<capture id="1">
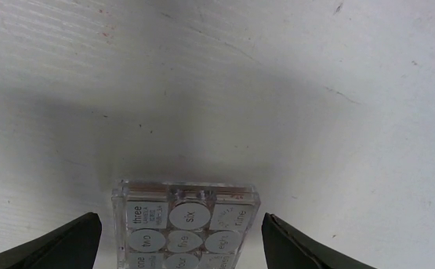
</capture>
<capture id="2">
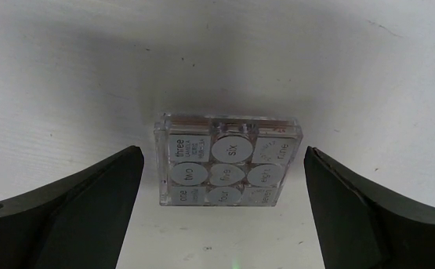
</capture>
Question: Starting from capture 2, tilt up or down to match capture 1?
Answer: Up

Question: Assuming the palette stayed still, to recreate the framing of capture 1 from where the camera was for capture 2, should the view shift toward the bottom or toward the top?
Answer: Toward the top

